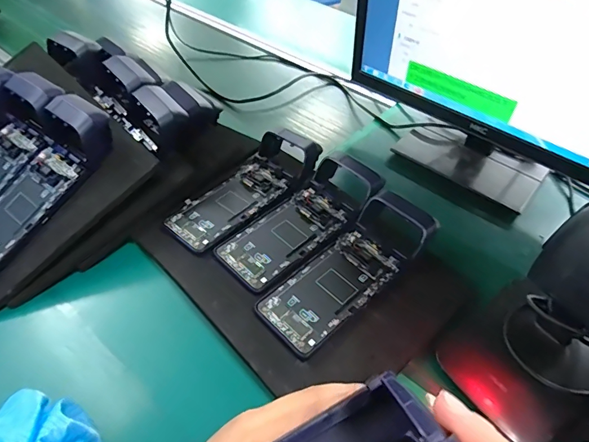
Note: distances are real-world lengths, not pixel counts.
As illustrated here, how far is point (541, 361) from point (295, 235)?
283 millimetres

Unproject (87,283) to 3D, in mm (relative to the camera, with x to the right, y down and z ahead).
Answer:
(-243, 74, 483)

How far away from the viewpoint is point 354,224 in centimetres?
49.7

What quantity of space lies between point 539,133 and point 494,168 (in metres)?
0.126

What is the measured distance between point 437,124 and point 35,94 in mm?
580

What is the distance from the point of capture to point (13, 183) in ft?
1.604

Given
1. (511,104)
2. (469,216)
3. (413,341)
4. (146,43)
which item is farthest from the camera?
(146,43)

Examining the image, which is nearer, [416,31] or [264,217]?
[264,217]

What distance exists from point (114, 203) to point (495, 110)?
1.621ft

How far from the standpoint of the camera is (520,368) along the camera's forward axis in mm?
387

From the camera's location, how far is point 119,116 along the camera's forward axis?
55.1 centimetres

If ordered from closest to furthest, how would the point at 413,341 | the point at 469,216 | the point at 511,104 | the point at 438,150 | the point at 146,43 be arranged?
the point at 413,341
the point at 511,104
the point at 469,216
the point at 438,150
the point at 146,43

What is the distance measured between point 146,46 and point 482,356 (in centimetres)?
203.0

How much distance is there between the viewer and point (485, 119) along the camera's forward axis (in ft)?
1.813

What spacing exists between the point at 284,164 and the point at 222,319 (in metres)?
0.276

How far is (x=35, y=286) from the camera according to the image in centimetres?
45.5

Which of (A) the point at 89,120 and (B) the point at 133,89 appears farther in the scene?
(B) the point at 133,89

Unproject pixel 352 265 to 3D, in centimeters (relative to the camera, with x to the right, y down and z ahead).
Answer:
(6.5, 5.0, 45.6)

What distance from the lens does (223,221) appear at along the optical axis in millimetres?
501

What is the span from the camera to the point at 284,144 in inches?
23.78

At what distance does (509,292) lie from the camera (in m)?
0.455

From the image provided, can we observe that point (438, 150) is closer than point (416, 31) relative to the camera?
No

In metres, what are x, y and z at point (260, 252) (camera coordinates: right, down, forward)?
(-0.039, 0.036, 0.467)
